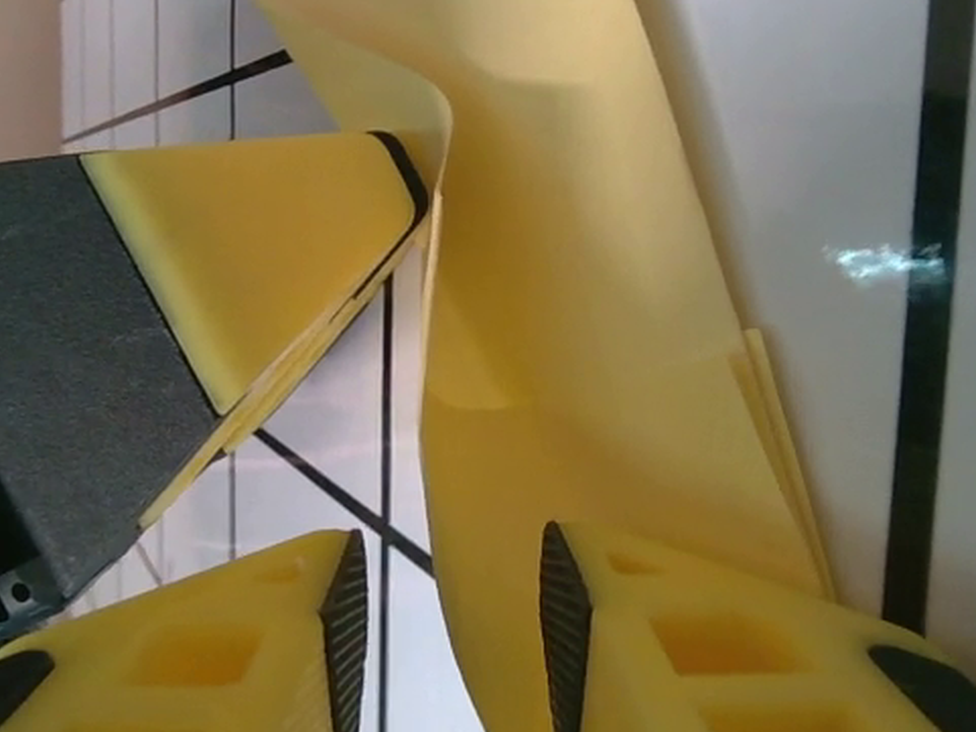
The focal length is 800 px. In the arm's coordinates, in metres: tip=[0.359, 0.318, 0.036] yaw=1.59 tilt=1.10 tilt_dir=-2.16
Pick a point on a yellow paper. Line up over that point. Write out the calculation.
Yellow paper: at (475, 31)
Where the gripper would land: (607, 536)
Offset right in the image ≈ -0.016 m
Offset up in the image ≈ 0.071 m
Image right, in the arm's axes = (cos(yaw), sin(yaw)) = (cos(1.59), sin(1.59)) = (-0.019, 1.000)
Image up, in the arm's axes = (-sin(yaw), cos(yaw)) = (-1.000, -0.019)
Move = offset right × image right + offset up × image up = -0.016 × (-0.019, 1.000) + 0.071 × (-1.000, -0.019) = (-0.071, -0.017) m
Target = tip + move = (0.359, 0.318) + (-0.071, -0.017) = (0.288, 0.301) m
Length of the move = √((-0.071)² + (-0.017)²) = 0.073 m
Lined up before moving (within 0.02 m)? 0.073 ≥ 0.02, so no
